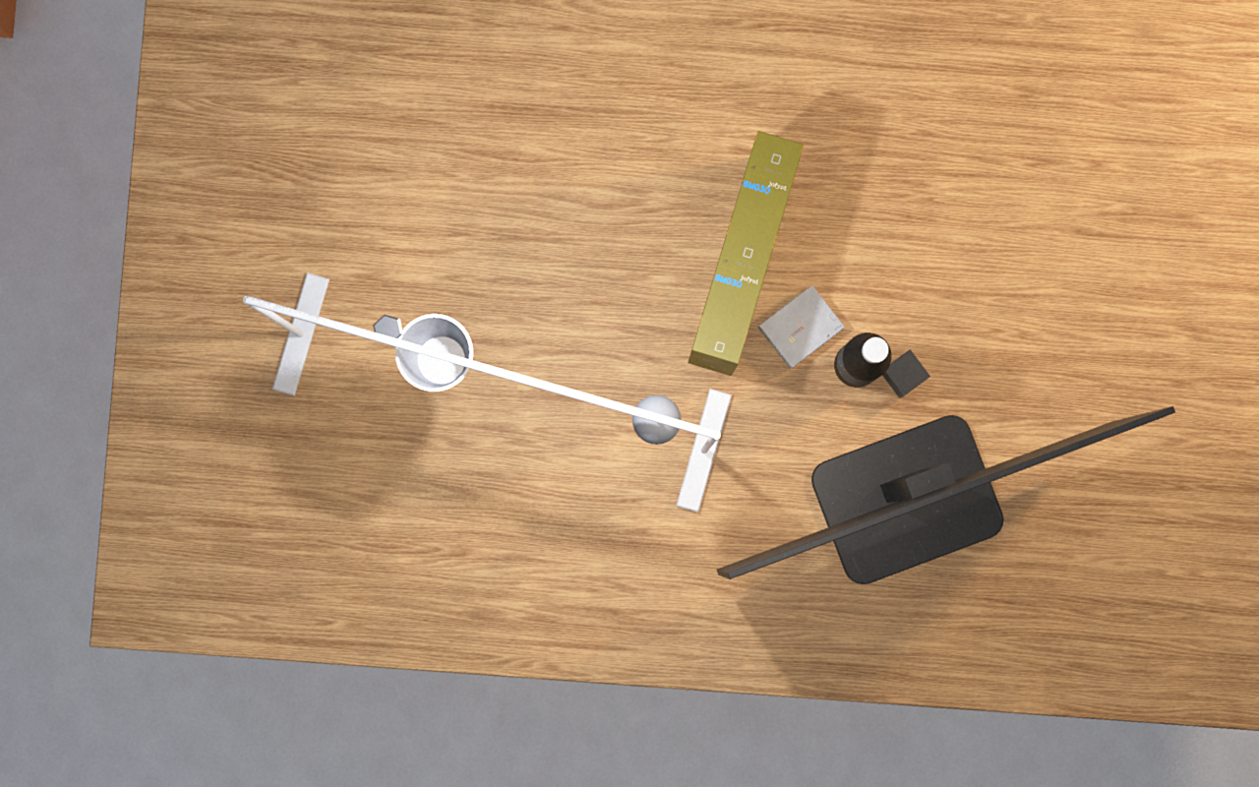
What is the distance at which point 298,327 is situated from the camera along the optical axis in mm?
2945

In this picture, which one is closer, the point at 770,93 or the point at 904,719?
the point at 770,93

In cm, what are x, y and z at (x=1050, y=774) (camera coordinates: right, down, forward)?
(68.9, 62.3, 366.7)

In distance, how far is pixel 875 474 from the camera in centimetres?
293.3

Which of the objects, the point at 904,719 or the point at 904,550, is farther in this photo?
the point at 904,719

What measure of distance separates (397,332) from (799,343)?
612 millimetres

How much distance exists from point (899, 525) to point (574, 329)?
497 millimetres

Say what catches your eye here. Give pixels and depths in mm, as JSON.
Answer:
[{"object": "box", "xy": [746, 253], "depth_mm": 2762}, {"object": "monitor", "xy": [929, 526], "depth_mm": 2929}]

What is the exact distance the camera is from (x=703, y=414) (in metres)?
2.937

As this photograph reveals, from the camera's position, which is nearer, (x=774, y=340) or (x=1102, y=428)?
(x=1102, y=428)

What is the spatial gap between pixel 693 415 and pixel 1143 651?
26.08 inches

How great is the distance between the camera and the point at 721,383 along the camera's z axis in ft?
9.684

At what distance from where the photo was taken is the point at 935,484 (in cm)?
266.3

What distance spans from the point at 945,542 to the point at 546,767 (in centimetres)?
101.2

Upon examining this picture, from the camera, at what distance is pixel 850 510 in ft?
9.614

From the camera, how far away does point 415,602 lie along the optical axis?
2.933 meters

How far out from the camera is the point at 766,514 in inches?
115.75

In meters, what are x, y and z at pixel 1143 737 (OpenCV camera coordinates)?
(0.841, 0.562, 3.670)
